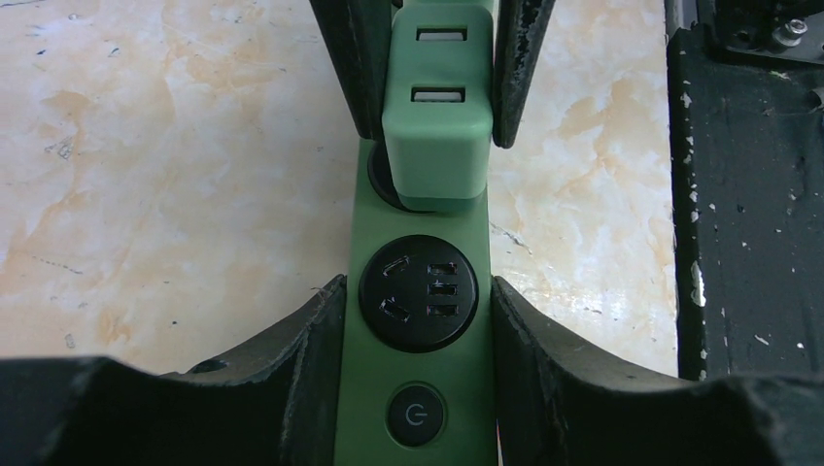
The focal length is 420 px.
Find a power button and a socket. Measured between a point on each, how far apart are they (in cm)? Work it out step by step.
Power button: pixel (416, 408), depth ≈ 11.4 cm
Socket: pixel (419, 283), depth ≈ 12.6 cm
Gap in the image plane ≈ 3.2 cm
Depth gap = 12.6 − 11.4 = 1.2 cm
Distance = √(gap in the image plane² + depth gap²) = √(3.2² + 1.2²) = 3.4 cm
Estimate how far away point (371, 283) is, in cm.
12.7
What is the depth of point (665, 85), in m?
0.207
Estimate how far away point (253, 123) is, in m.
0.190
